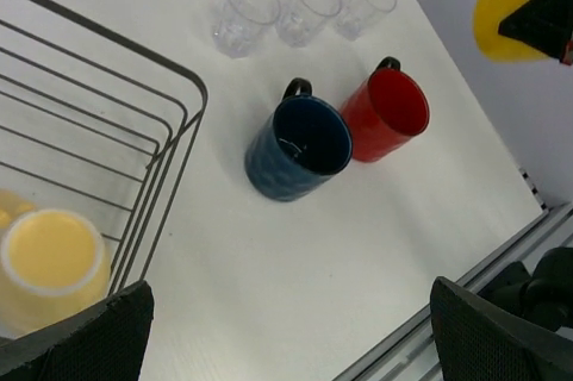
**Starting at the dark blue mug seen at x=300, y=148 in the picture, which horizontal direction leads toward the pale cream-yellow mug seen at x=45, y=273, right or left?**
left

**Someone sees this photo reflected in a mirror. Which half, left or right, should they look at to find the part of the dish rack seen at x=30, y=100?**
right

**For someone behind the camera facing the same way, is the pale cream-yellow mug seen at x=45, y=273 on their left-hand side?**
yes

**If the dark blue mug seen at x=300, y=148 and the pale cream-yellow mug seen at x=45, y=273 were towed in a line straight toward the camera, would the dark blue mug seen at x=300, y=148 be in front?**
no

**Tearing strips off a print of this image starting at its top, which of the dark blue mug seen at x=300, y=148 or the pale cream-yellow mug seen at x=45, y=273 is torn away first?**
the dark blue mug

